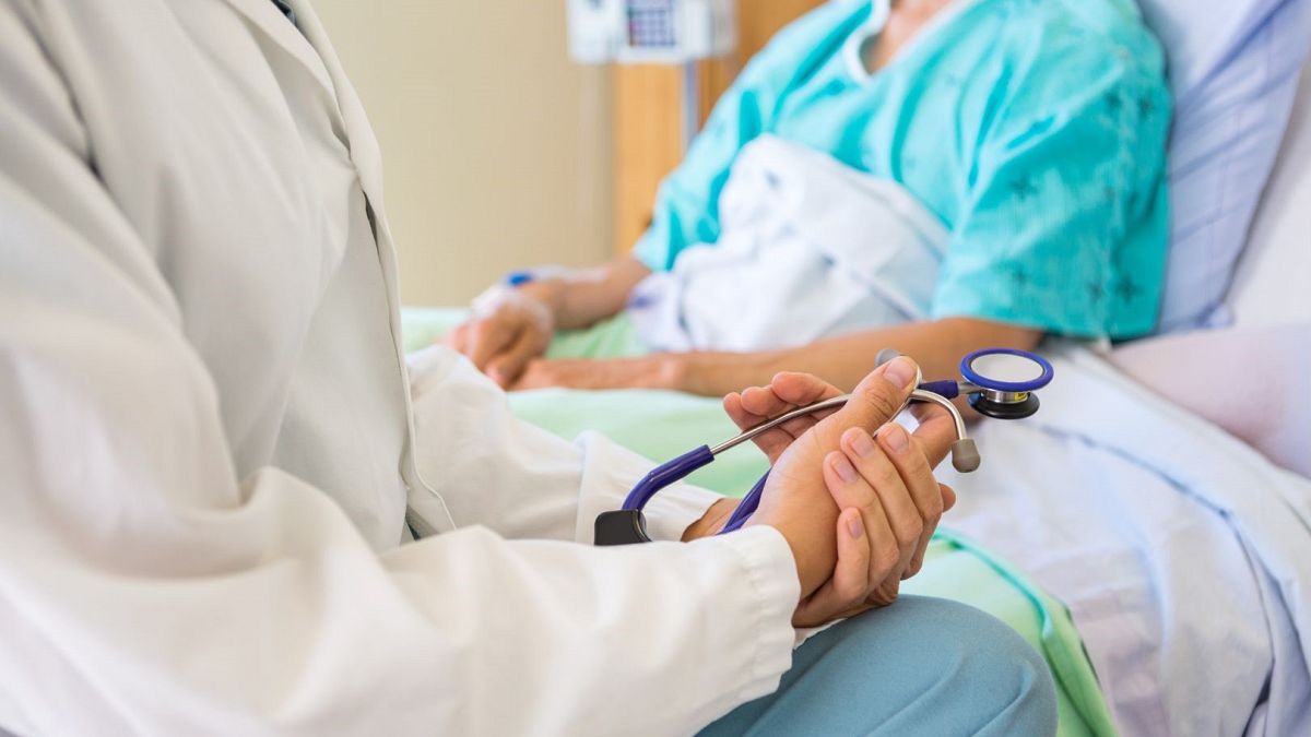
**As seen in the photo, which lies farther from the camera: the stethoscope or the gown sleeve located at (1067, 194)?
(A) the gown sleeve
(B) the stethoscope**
(A)

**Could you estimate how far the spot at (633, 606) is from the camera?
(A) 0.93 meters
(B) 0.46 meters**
(A)

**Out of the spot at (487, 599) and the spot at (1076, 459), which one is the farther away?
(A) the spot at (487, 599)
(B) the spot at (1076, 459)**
(B)

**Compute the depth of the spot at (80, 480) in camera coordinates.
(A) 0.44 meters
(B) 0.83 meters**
(B)

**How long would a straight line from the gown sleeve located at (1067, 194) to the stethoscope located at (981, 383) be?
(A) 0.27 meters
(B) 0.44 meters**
(B)

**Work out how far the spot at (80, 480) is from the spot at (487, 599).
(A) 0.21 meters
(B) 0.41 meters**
(A)

